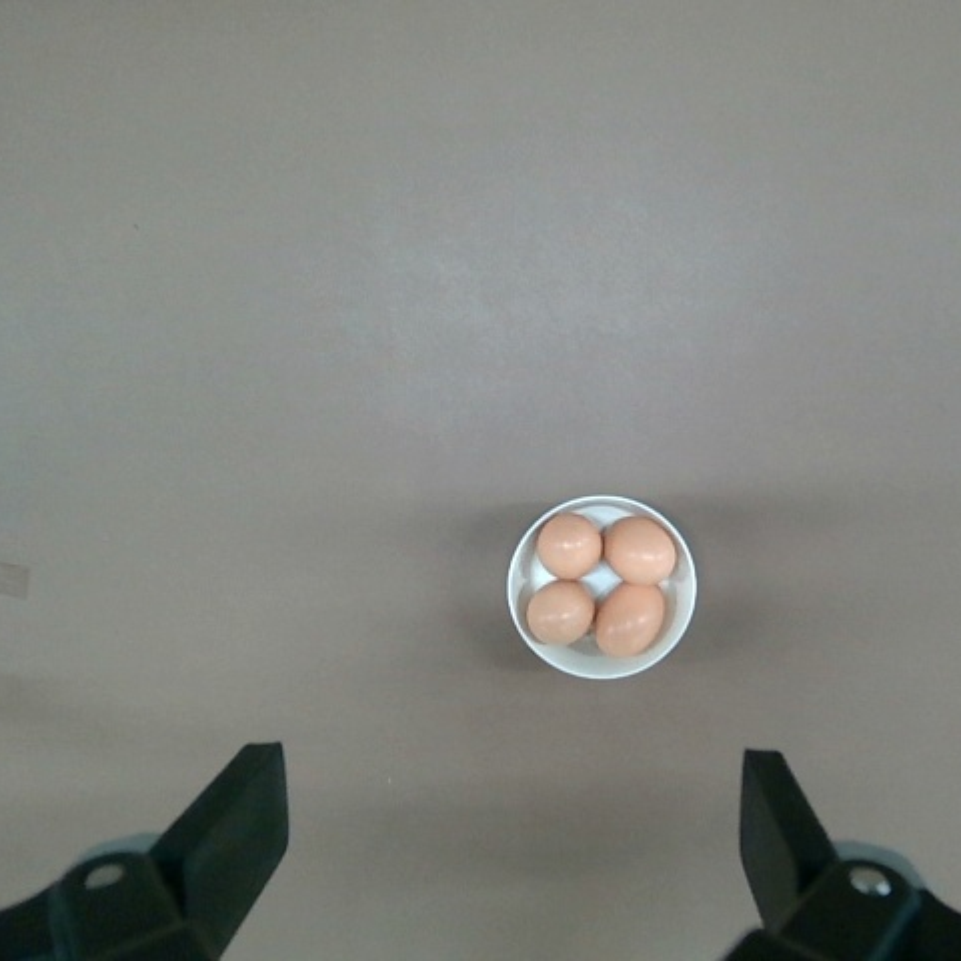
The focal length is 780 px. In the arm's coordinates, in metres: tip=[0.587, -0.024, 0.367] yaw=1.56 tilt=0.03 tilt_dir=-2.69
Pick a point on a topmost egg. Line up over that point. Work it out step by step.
Topmost egg: pixel (569, 545)
Spot straight below the gripper: (555, 532)
Offset right in the image ≈ 0.009 m
Offset up in the image ≈ -0.009 m
Image right, in the arm's axes = (cos(yaw), sin(yaw)) = (cos(1.56), sin(1.56)) = (0.011, 1.000)
Image up, in the arm's axes = (-sin(yaw), cos(yaw)) = (-1.000, 0.011)
Move = offset right × image right + offset up × image up = 0.009 × (0.011, 1.000) + (-0.009) × (-1.000, 0.011) = (0.009, 0.009) m
New position = tip + move = (0.587, -0.024) + (0.009, 0.009) = (0.596, -0.015) m
Distance to move = √(0.009² + 0.009²) = 0.013 m
Lined up before the move (within 0.02 m)? 0.013 < 0.02, so yes
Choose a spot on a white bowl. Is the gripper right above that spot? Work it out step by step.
White bowl: pixel (577, 659)
Spot straight below the gripper: (555, 532)
Offset right in the image ≈ 0.013 m
Offset up in the image ≈ -0.088 m
Image right, in the arm's axes = (cos(yaw), sin(yaw)) = (cos(1.56), sin(1.56)) = (0.011, 1.000)
Image up, in the arm's axes = (-sin(yaw), cos(yaw)) = (-1.000, 0.011)
Move = offset right × image right + offset up × image up = 0.013 × (0.011, 1.000) + (-0.088) × (-1.000, 0.011) = (0.088, 0.012) m
New position = tip + move = (0.587, -0.024) + (0.088, 0.012) = (0.675, -0.012) m
Distance to move = √(0.088² + 0.012²) = 0.089 m
Lined up (within 0.02 m)? 0.089 ≥ 0.02, so no
